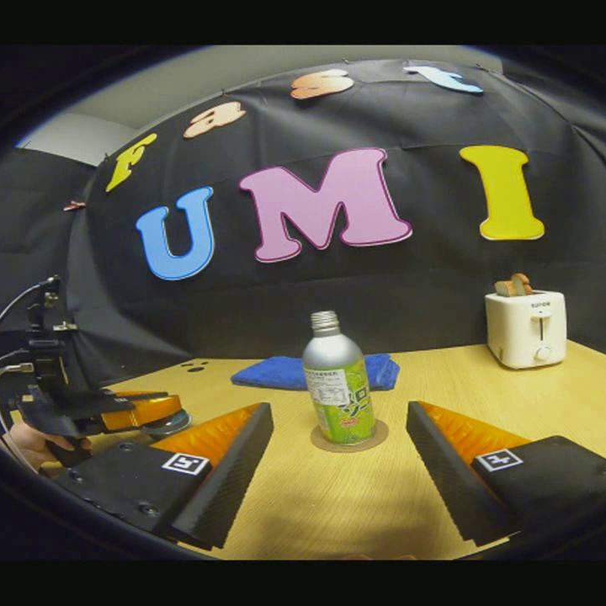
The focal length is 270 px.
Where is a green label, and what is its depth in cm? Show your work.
Location: (340, 396)
Edges: (315, 408), (371, 399)
Apparent size = sqrt((371 - 315)**2 + (408 - 399)**2) = 57 px
Physical size ~ 6.0 cm
Depth = focal length * physical size / apparent size = 270 * 6.0 / 57 = 28.4 cm
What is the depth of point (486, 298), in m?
0.537
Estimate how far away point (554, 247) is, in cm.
45.7
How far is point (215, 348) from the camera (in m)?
0.713
